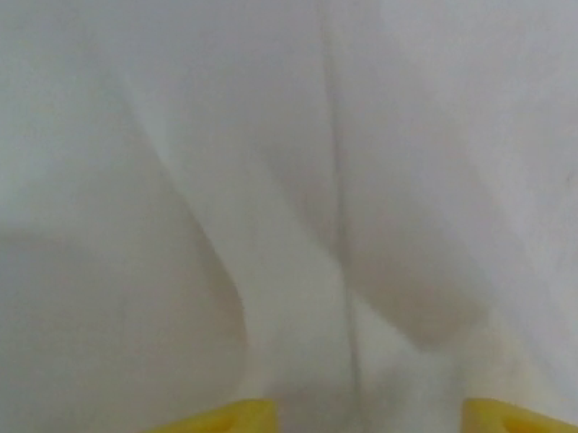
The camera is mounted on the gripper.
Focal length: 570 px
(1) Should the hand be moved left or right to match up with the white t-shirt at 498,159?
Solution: right
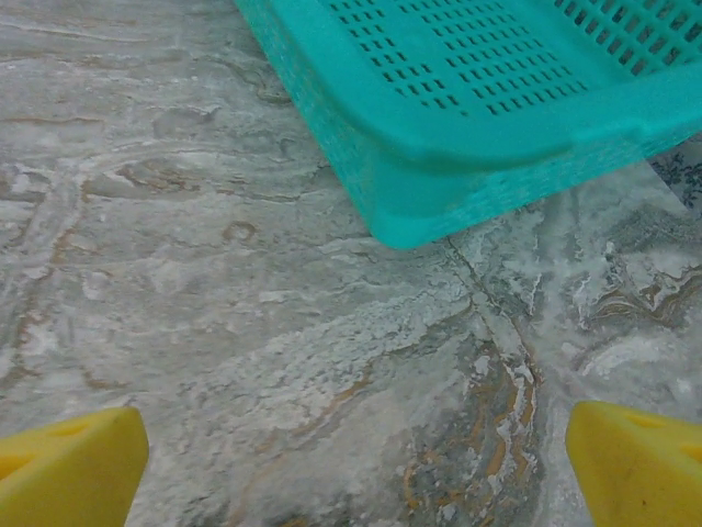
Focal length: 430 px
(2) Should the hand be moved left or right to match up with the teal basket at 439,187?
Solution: right
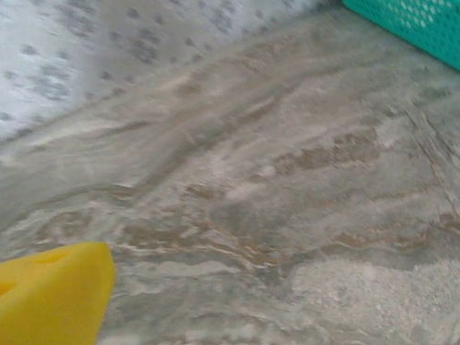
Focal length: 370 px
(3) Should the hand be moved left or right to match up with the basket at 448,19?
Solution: right
